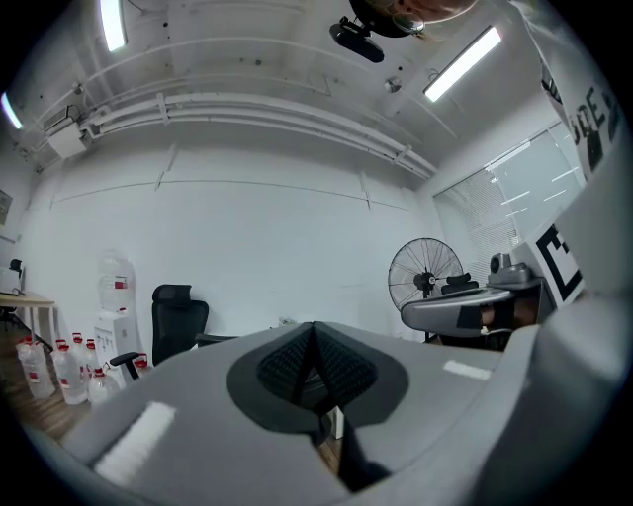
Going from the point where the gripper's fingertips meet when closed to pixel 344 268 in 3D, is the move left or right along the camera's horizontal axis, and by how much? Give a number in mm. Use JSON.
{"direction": "right", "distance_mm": 290}

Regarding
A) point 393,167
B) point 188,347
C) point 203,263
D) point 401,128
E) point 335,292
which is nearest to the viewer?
point 188,347

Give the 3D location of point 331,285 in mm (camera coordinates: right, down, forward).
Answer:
(158, 325, 1387)

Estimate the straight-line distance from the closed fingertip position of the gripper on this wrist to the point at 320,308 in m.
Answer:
1.277

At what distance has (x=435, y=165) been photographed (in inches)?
77.61

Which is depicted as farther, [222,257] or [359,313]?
[359,313]

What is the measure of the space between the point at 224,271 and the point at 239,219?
473 mm

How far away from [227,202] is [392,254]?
1927mm

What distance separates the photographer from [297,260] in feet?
4.378

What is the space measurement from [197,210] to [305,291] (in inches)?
48.16

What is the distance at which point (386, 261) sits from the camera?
1697mm

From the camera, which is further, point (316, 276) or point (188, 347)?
point (316, 276)

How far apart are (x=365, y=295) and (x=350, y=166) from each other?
1.753 m

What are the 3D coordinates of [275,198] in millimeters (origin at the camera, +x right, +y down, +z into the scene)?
(-396, -529, 1416)

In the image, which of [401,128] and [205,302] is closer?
[205,302]

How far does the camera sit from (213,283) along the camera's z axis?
1049mm

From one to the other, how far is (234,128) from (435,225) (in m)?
3.329

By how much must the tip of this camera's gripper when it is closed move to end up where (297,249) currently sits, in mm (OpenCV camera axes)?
(-173, -66, 1251)

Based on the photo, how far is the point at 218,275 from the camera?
3.533 ft

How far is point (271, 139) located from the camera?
1.612m

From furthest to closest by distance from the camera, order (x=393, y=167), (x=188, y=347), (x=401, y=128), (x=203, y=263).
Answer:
(x=393, y=167)
(x=401, y=128)
(x=203, y=263)
(x=188, y=347)

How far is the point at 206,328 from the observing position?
3.093 feet

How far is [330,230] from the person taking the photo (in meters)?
1.534

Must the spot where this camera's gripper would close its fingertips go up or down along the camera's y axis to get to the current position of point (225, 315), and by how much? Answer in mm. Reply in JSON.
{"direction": "down", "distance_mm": 462}

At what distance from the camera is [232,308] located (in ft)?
3.470

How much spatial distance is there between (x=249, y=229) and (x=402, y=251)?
4.435ft

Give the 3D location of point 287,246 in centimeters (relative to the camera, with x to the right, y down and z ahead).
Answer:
(-25.2, -4.0, 133.6)
